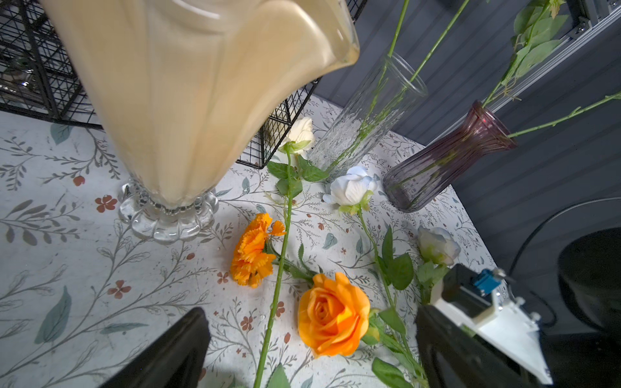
If a tool must reach the orange marigold at 251,265 from the side facing the purple vase at 417,179, is that right or left, from the camera's view? Format: JSON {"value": "right"}
If you rotated this photo by 180 degrees, would the orange rose at 335,306 be the lower of the two, compared with the stem at 289,202? Format: JSON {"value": "no"}
To help a person at the camera spot the stem at 289,202, should I tell them it's left or right of the purple vase at 417,179? Format: JSON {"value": "left"}
In a top-to-bottom list of what's in the photo, would the purple vase at 417,179 be placed ahead of the orange marigold at 251,265? Format: JSON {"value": "yes"}
If a sonar at the camera pinged, whose echo would come back last, the purple vase at 417,179 or the orange marigold at 251,265? Format: JSON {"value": "the purple vase"}
If you read the image row by row starting at the top edge, which of the purple vase at 417,179 or the orange marigold at 251,265 comes up first? Format: JSON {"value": "the purple vase"}
